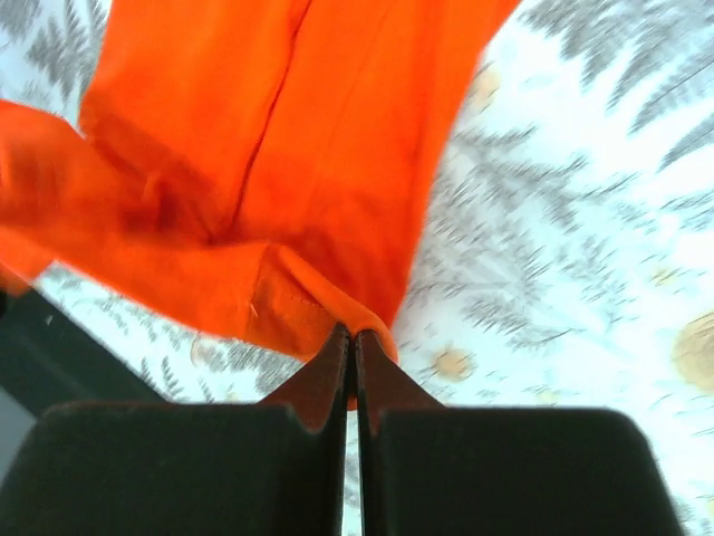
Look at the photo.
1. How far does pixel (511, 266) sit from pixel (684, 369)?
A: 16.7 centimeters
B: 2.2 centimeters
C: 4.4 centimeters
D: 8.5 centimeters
D
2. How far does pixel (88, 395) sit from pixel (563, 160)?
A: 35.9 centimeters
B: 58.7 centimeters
A
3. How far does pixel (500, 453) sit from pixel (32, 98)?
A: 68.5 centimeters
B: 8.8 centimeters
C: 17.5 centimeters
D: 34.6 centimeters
D
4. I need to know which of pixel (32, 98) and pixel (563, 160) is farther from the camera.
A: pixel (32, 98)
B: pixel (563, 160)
A
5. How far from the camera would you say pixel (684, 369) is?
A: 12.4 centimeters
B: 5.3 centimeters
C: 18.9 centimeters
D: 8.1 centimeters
C
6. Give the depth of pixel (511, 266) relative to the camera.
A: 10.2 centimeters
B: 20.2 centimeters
B
